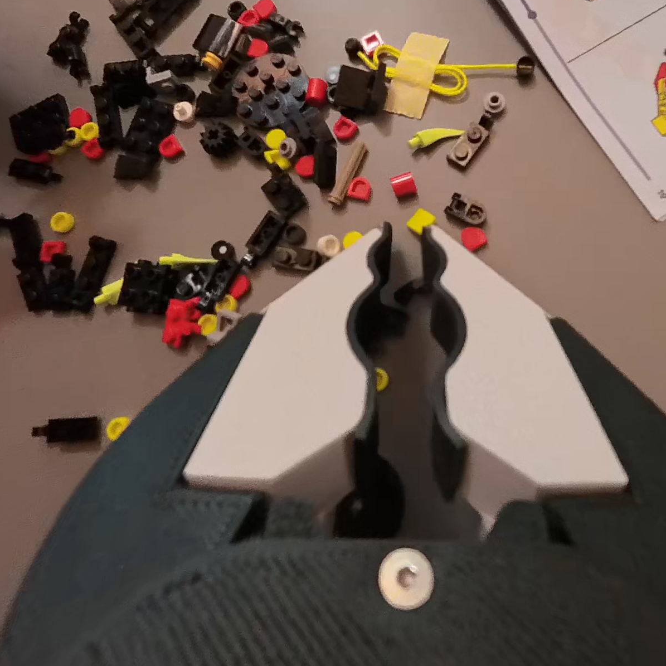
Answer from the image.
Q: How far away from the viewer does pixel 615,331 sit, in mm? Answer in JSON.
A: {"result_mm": 133}
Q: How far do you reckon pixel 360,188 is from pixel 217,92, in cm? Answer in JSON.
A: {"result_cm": 7.2}
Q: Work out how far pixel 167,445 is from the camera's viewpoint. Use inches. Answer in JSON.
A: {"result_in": 3.0}
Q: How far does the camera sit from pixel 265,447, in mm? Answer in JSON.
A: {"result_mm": 74}
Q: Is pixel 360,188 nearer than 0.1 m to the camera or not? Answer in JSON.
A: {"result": false}
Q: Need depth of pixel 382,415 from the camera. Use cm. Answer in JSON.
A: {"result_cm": 15.6}
